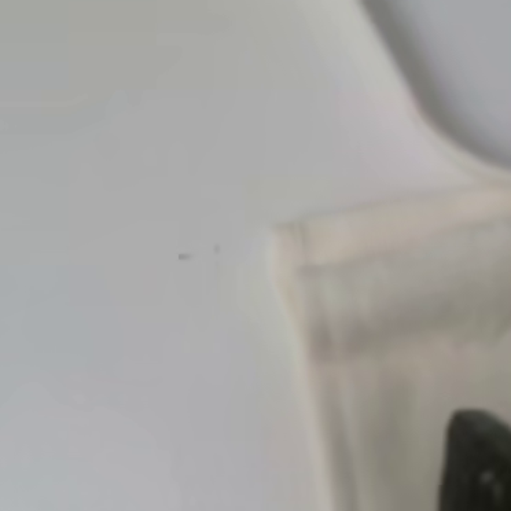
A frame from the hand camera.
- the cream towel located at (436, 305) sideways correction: 62 millimeters right
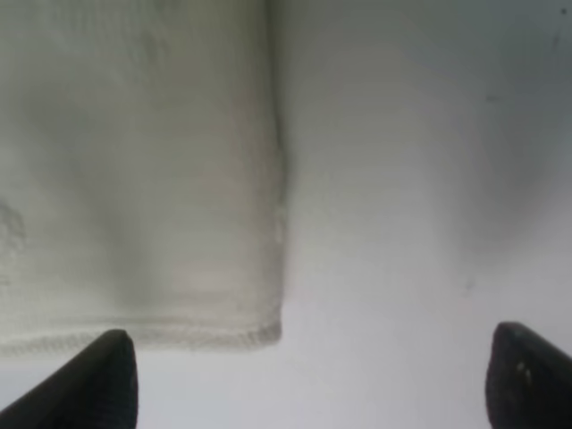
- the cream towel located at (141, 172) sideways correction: 41 millimeters left
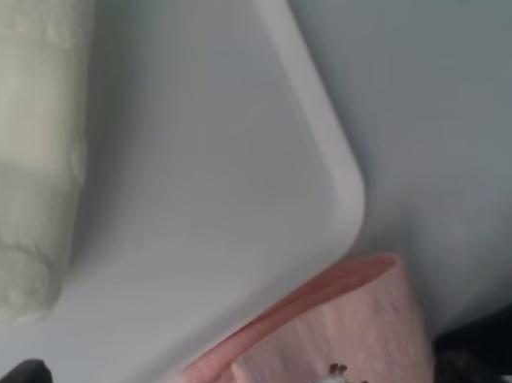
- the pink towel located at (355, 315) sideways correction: 62 millimeters right
